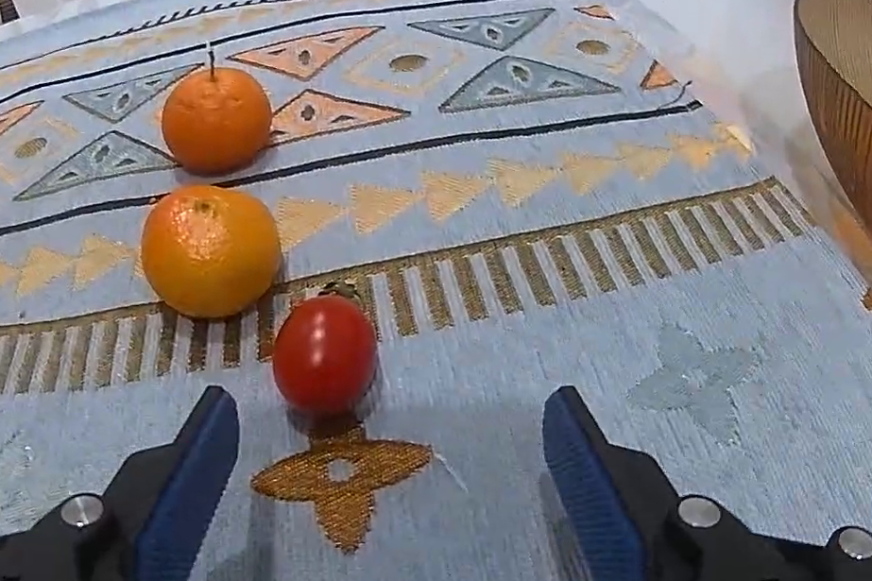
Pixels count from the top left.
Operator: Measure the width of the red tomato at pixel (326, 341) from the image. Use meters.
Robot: 0.026
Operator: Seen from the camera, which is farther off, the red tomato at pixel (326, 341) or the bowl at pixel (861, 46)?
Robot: bowl
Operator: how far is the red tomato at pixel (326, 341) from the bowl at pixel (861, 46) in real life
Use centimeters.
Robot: 32.1
